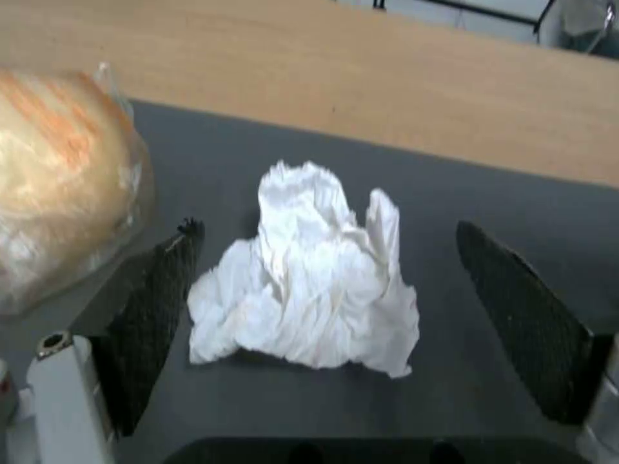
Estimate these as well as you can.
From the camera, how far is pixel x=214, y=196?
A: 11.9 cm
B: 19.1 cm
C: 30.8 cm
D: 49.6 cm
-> B
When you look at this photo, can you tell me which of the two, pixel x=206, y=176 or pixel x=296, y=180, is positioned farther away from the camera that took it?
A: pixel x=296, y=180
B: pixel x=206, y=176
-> B
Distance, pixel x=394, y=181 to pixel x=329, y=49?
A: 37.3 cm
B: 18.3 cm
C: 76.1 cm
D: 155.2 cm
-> B
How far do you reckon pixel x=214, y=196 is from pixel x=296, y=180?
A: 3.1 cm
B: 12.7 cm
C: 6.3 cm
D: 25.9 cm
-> C
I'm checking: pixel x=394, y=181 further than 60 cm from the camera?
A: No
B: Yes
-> A
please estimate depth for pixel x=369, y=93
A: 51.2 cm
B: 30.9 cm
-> B
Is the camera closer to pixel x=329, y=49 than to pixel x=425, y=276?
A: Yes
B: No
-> B
